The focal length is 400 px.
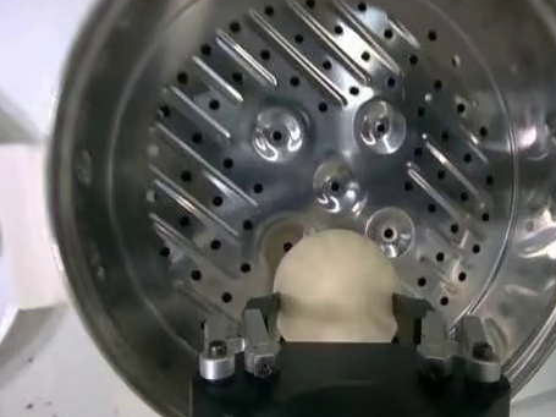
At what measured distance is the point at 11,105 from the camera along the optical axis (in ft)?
1.243

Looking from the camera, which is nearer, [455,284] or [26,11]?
[455,284]

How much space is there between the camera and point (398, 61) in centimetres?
26.7

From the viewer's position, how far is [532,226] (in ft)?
0.866

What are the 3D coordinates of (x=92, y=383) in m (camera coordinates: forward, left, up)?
(0.404, 0.178, -0.169)

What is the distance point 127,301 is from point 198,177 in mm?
83

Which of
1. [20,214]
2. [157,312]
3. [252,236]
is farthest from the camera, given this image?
[252,236]

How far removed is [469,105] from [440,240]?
99mm

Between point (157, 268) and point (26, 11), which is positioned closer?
point (157, 268)

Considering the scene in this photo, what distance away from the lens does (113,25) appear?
0.604ft

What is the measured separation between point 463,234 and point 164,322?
0.214m

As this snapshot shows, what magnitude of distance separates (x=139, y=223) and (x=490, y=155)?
245mm

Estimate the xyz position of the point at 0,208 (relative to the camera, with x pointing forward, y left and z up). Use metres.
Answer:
(0.202, 0.131, 0.000)

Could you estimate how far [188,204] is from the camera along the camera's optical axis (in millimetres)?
258

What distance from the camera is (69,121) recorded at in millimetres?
185

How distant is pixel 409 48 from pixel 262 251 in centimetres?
17.1

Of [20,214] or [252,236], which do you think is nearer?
[20,214]

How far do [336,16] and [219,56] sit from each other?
8.1cm

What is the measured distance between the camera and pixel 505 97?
26.7 cm

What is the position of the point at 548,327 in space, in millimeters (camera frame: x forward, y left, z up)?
(218, -158, -70)

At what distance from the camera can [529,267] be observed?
25.7 cm

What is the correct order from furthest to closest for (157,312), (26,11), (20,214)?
(26,11)
(157,312)
(20,214)

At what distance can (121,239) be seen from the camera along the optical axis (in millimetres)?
236
